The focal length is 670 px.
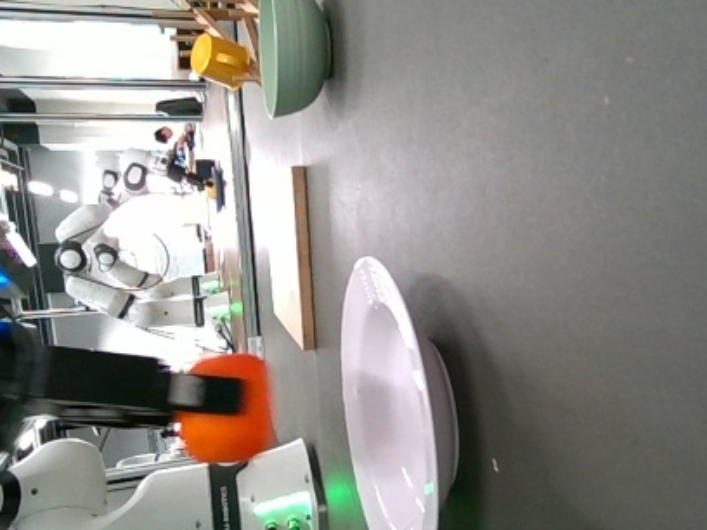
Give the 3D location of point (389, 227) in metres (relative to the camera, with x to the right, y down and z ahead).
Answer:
(0.028, -0.028, 0.516)

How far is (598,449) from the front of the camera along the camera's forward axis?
249 mm

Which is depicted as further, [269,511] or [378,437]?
[269,511]

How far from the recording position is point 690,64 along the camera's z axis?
0.635 ft

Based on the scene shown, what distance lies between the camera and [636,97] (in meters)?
0.219

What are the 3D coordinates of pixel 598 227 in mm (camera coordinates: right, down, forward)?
(92, -14, 244)

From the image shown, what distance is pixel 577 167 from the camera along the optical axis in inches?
10.06

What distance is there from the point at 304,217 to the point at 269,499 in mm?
400

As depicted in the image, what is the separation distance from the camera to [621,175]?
0.752 ft

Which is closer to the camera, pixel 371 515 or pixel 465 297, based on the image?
pixel 465 297

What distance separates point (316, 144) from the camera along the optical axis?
2.581 feet

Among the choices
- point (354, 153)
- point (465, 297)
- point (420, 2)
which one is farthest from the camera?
point (354, 153)

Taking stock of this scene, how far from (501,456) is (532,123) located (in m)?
0.168

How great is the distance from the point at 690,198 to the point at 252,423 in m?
0.295

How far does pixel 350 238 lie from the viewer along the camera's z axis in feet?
2.114

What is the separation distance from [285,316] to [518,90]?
79.8cm

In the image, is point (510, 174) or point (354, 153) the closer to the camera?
point (510, 174)

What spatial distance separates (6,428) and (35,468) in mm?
600

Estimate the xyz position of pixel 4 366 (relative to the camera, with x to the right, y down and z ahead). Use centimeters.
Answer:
(-17.7, 5.3, 36.2)

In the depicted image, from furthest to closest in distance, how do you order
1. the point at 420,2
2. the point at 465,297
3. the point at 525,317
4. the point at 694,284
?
the point at 420,2 > the point at 465,297 > the point at 525,317 > the point at 694,284

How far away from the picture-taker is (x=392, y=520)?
46.4 cm

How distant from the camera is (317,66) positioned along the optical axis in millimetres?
665

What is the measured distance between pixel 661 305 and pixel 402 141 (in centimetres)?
28.4
